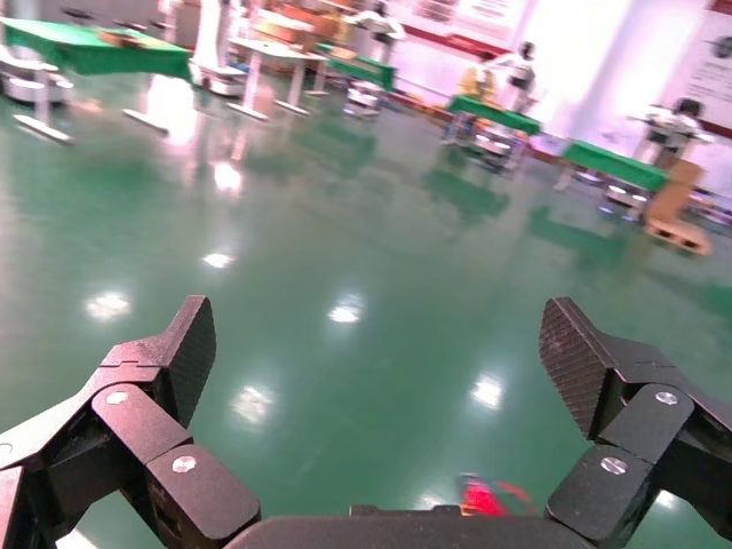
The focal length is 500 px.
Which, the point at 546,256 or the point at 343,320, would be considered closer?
the point at 343,320

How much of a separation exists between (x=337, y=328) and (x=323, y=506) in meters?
0.86

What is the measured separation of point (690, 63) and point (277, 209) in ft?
14.95

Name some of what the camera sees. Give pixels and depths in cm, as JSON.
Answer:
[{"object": "green floor", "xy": [348, 228], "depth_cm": 305.2}]

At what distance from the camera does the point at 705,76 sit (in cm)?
502.2

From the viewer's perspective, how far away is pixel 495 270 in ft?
10.27

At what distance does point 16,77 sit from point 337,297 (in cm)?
274.1

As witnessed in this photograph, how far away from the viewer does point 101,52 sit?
9.604 feet

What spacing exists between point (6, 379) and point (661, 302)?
11.998 ft

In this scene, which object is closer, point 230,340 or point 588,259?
point 230,340

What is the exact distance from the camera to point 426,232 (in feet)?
10.91

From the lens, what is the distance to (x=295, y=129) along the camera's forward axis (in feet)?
14.53

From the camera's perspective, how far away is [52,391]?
1457 millimetres

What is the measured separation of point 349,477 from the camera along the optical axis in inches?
61.49

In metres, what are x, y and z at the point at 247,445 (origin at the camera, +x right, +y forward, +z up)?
(-0.374, 1.546, -0.539)

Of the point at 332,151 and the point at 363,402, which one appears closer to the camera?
the point at 363,402

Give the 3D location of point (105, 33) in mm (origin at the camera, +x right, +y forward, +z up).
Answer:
(-1688, 3153, 1562)

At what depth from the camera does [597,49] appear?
514.5 centimetres
